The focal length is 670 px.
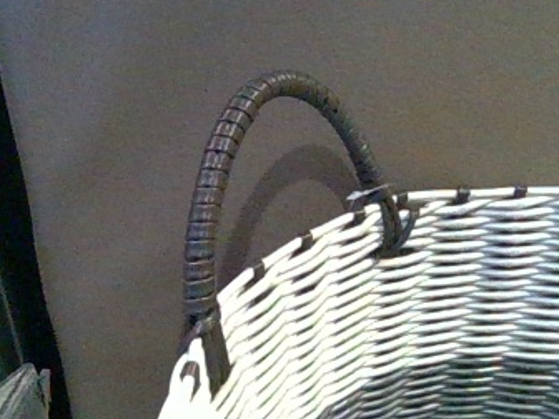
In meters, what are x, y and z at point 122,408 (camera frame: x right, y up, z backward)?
(-0.107, -0.135, -0.442)

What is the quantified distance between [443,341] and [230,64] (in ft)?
0.678

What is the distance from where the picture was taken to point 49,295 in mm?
402

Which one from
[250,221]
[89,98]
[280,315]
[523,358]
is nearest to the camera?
[280,315]

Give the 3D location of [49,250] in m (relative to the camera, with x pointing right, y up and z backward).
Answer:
(-0.136, -0.024, -0.385)

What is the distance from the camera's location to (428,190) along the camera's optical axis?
373 millimetres

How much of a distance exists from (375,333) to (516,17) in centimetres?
17.9

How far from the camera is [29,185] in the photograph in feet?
1.186

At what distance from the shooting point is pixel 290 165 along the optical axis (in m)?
0.360

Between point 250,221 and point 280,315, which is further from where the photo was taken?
point 250,221

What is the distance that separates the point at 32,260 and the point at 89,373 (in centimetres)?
8.5

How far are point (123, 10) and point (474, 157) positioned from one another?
19.8cm

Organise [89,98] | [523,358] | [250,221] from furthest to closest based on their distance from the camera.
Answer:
[523,358] → [250,221] → [89,98]

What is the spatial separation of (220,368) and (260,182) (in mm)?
137

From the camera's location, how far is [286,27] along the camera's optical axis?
0.325m

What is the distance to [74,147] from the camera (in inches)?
13.81

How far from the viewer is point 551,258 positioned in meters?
0.383

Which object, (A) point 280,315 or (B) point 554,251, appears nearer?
(A) point 280,315

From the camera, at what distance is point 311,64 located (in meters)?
0.334

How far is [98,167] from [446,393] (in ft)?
0.840

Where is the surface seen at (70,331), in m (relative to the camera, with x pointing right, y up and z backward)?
(-0.133, -0.078, -0.415)

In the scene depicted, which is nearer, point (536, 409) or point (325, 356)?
point (325, 356)

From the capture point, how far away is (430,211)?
0.352 meters
